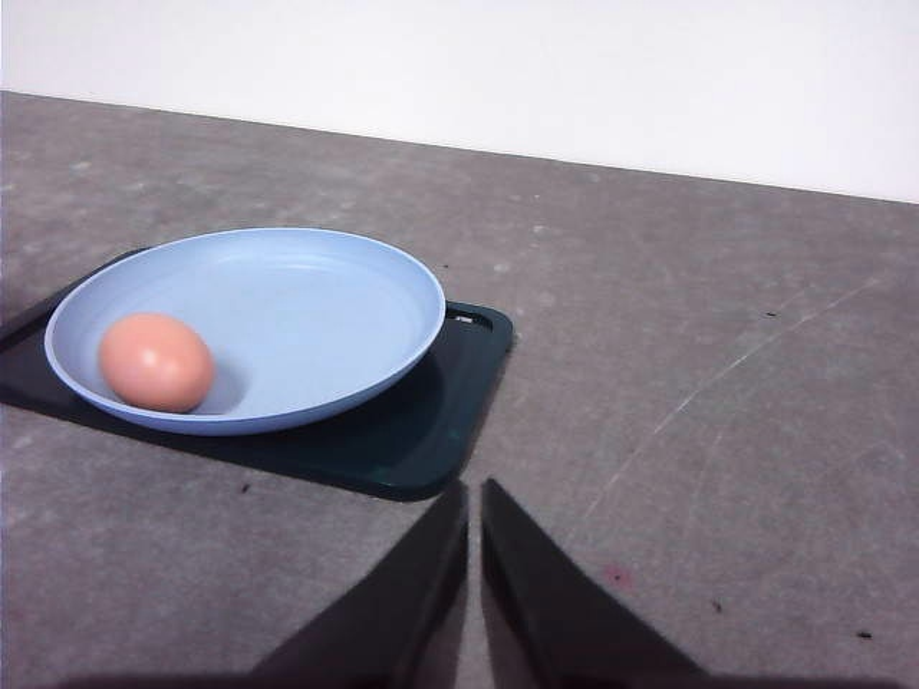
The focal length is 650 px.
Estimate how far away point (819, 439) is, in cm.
33.1
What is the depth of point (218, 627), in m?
0.224
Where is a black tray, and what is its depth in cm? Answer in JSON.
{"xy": [397, 448], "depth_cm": 29.8}
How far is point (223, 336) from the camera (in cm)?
36.2
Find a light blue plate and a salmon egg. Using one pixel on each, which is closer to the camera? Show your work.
Light blue plate: pixel (313, 319), depth ≈ 38.1 cm
Salmon egg: pixel (154, 359), depth ≈ 28.8 cm
Depths: 28.8 < 38.1
Closer: salmon egg
